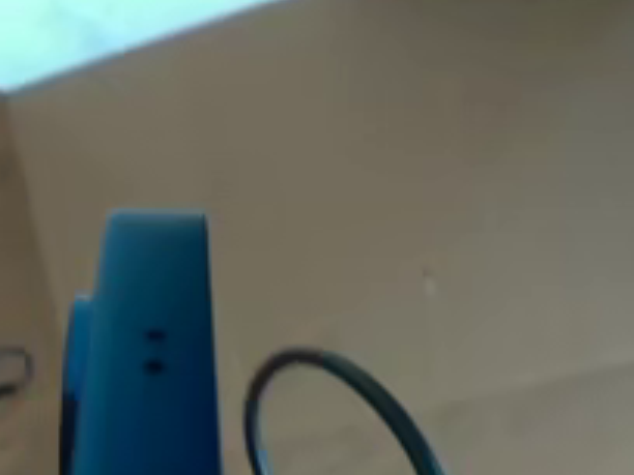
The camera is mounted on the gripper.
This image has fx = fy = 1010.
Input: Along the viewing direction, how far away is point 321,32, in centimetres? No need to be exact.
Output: 97 centimetres.
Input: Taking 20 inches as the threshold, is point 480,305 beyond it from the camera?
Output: Yes.
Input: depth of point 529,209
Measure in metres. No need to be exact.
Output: 0.94 metres.
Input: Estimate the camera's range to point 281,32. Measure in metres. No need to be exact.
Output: 0.97 metres.
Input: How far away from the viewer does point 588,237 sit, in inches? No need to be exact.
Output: 37 inches.
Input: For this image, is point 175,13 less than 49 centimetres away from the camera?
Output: No.
